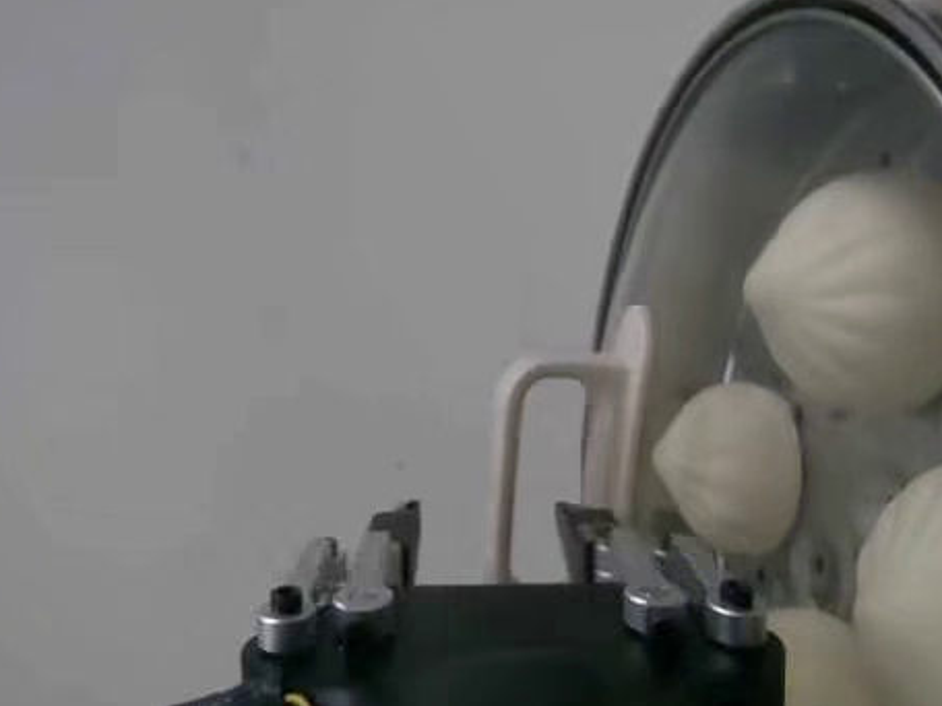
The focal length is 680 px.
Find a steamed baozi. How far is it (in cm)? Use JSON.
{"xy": [726, 457], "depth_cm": 28.3}
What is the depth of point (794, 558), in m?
0.28
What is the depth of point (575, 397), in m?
0.53
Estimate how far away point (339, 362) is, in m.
0.52
